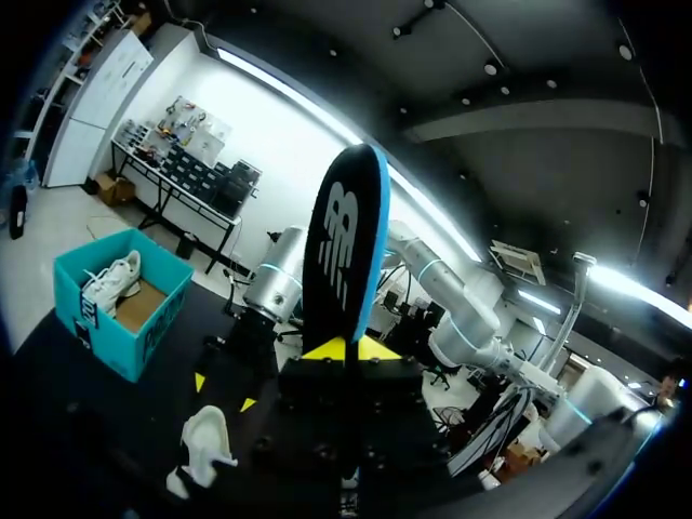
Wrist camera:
* **est. distance the surface at column 449, row 408 to the surface at column 224, row 262:** 11 feet
* **depth reading for the surface at column 449, row 408:** 4 feet
* **the surface at column 521, row 137 camera range:** 6 feet
* **the surface at column 230, row 144 to the surface at column 494, row 283 dist:** 20 feet
